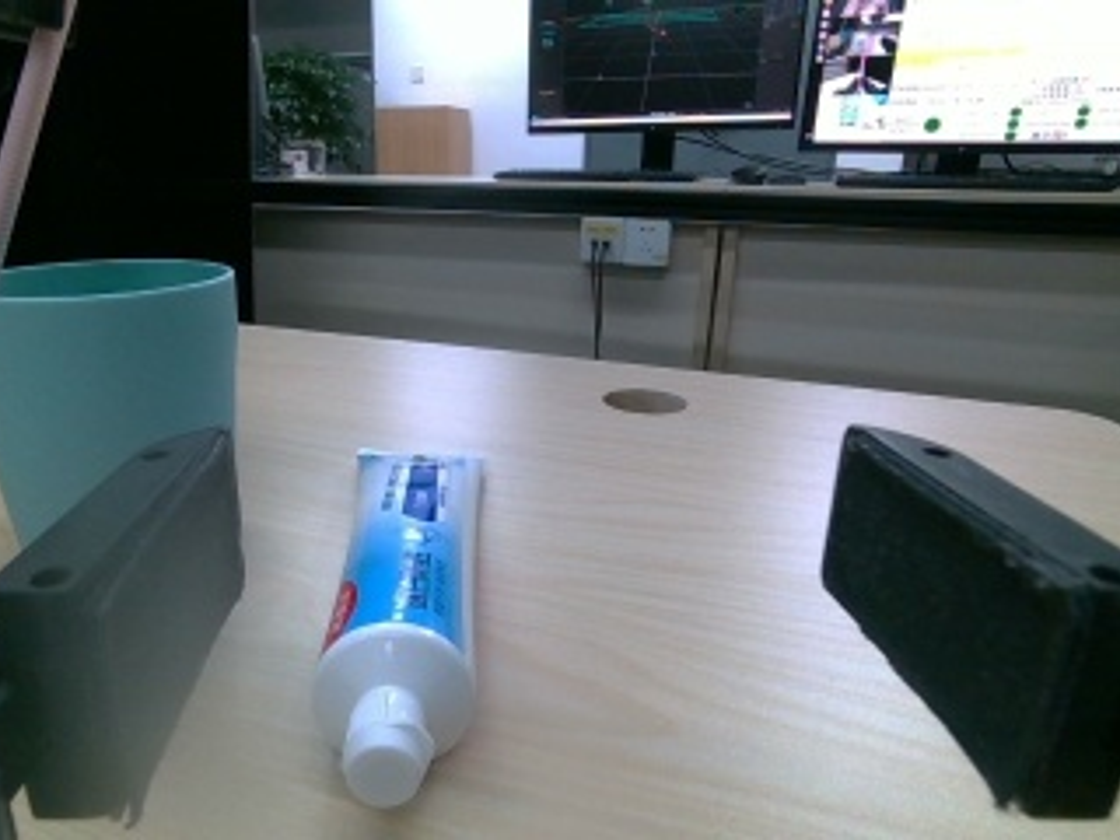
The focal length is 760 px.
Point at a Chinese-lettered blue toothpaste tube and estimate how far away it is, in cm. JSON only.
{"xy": [393, 673], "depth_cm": 16.8}
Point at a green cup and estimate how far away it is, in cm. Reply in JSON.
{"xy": [96, 348], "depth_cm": 21.1}
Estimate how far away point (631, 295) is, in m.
1.481
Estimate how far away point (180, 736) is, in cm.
18.9
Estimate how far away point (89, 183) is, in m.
1.328
